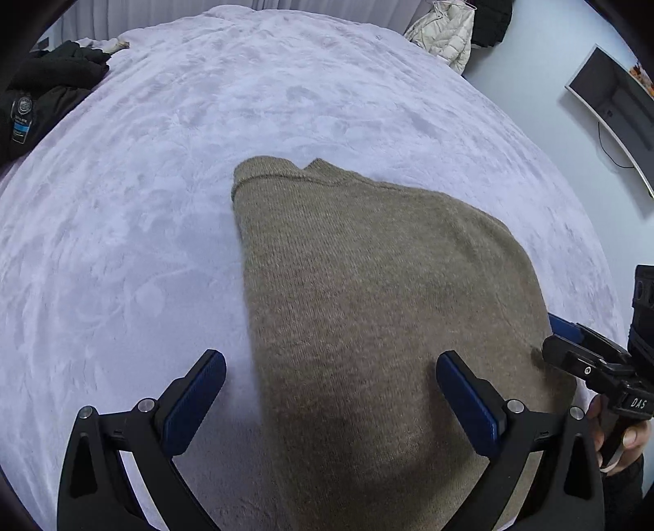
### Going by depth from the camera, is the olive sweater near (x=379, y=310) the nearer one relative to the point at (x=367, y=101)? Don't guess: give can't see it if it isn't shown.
yes

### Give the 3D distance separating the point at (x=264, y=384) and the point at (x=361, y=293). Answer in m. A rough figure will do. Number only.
0.07

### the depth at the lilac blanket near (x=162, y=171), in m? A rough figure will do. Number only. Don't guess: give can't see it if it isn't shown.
0.16

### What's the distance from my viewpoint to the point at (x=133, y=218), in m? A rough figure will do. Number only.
0.14

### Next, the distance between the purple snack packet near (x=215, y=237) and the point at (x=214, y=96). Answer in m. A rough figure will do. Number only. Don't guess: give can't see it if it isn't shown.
can't see it

